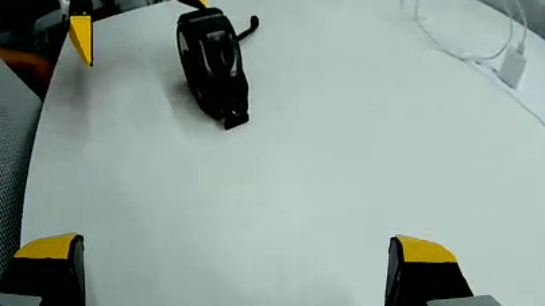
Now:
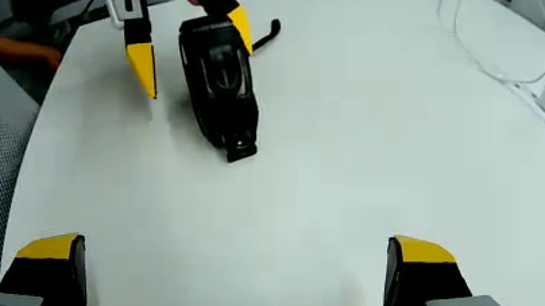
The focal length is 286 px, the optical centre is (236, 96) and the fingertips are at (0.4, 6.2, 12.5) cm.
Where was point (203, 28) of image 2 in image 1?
[199, 19]
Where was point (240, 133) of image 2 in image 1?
[234, 105]
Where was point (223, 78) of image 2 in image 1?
[220, 57]
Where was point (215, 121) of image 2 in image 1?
[212, 95]
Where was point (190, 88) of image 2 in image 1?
[186, 72]
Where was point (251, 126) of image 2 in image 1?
[243, 99]
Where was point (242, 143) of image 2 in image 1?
[236, 112]
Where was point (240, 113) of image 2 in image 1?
[233, 89]
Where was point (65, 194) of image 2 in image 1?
[76, 176]
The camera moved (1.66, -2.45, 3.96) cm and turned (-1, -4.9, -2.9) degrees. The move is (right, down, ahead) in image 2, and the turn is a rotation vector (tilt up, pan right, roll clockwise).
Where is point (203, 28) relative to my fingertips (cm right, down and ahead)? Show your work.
Match in image 1: (199, 19)
Lens distortion: small
Corrected for the turn = (199, 19) rotated by (1, 4.9, 2.9) degrees = (228, 13)
Shift in x = 228 - 203 = 25 px
Pixels from centre = 228 - 236 = -8 px
Depth = (focal length * move right - pixels from centre * move ahead) / shift = (286 * 1.66 - (-8) * 3.96) / 25 = (474.76 - (-31.68)) / 25 = 506.44 / 25 = 20.3 cm
Right of the camera = (x - centre x) * depth / focal length = (203 - 236) * 20.3 / 286 = -2.3 cm
Down from the camera = (y - centre y) * depth / focal length = (28 - 96) * 20.3 / 286 = -4.8 cm
Offset = (right, down, depth) - fingertips = (-2.3, -4.8, 20.3) - (0.4, 6.2, 12.5) = (-2.7, -11.0, 7.8) cm
Would the fingertips close on that exact spot? no
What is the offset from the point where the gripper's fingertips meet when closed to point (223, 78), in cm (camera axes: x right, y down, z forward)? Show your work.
Match in image 1: (220, 57)
Lens distortion: small
Corrected for the turn = (220, 57) rotated by (1, 4.9, 2.9) degrees = (247, 52)
Shift in y = 52 - 78 = -26 px
Pixels from centre = 52 - 96 = -44 px
Depth = (focal length * move down - pixels from centre * move ahead) / shift = (286 * (-2.45) - (-44) * 3.96) / (-26) = (-700.7 - (-174.24)) / (-26) = -526.46 / (-26) = 20.2 cm
Right of the camera = (x - centre x) * depth / focal length = (223 - 236) * 20.2 / 286 = -0.9 cm
Down from the camera = (y - centre y) * depth / focal length = (78 - 96) * 20.2 / 286 = -1.3 cm
Offset = (right, down, depth) - fingertips = (-0.9, -1.3, 20.2) - (0.4, 6.2, 12.5) = (-1.3, -7.5, 7.7) cm
Would the fingertips close on that exact spot? no
